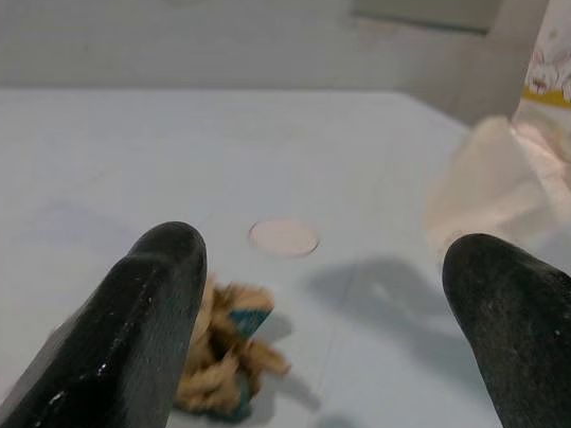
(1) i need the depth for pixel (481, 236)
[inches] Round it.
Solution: Estimated at 4 in.
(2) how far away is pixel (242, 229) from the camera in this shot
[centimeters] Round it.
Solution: Around 29 cm.
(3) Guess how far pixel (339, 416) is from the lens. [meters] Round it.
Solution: Roughly 0.18 m from the viewpoint.
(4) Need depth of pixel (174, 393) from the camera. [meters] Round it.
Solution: Its depth is about 0.08 m.
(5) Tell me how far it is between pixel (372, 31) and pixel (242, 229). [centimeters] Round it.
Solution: The distance is about 63 cm.
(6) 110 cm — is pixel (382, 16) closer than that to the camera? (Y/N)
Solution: Y.
